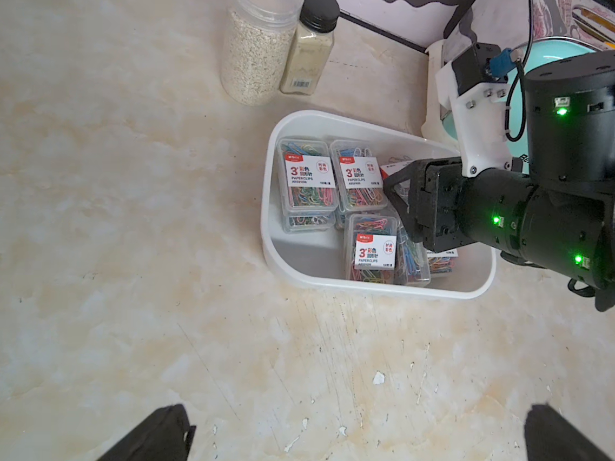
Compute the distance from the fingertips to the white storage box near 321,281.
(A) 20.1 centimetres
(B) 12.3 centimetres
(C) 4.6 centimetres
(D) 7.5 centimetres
A
